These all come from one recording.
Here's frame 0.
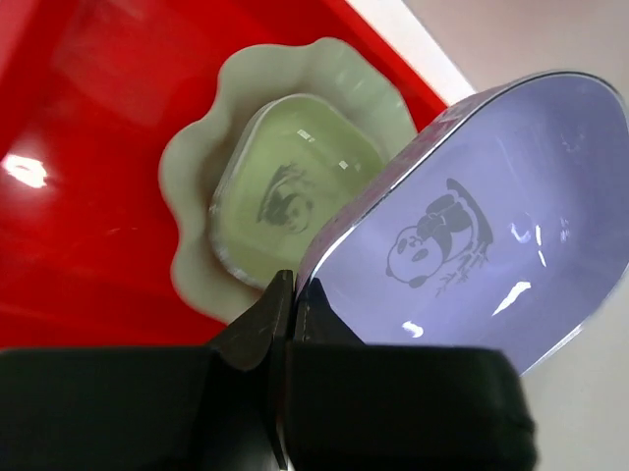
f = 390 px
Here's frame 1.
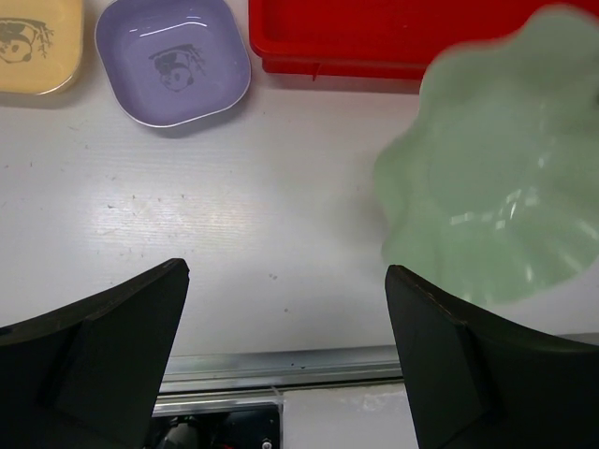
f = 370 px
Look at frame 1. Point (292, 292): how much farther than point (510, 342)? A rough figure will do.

Subtracting the depth of point (510, 342) from that of point (292, 292) gives 0.35 m.

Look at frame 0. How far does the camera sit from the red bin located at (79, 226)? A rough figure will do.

The red bin located at (79, 226) has a depth from the camera of 0.25 m.

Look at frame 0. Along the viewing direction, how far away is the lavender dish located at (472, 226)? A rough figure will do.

The lavender dish located at (472, 226) sits 0.18 m from the camera.

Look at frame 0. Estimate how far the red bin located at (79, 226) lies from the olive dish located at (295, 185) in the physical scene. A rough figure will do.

As the crow flies, the olive dish located at (295, 185) to the red bin located at (79, 226) is 0.16 m.

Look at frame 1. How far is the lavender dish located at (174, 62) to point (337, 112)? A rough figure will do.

Going straight from the lavender dish located at (174, 62) to point (337, 112) covers 0.19 m.

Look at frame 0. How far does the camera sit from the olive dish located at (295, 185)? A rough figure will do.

The camera is separated from the olive dish located at (295, 185) by 0.31 m.

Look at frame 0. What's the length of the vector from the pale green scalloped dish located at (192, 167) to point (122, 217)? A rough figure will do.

The straight-line distance between the pale green scalloped dish located at (192, 167) and point (122, 217) is 0.08 m.

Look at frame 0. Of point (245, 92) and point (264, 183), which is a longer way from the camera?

Of point (245, 92) and point (264, 183), the more distant from the viewpoint is point (264, 183).

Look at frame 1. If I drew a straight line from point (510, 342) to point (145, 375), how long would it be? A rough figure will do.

Between point (510, 342) and point (145, 375), the distance is 0.10 m.

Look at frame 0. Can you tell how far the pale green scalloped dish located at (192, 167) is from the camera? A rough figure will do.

Looking through the camera, the pale green scalloped dish located at (192, 167) is about 0.22 m away.

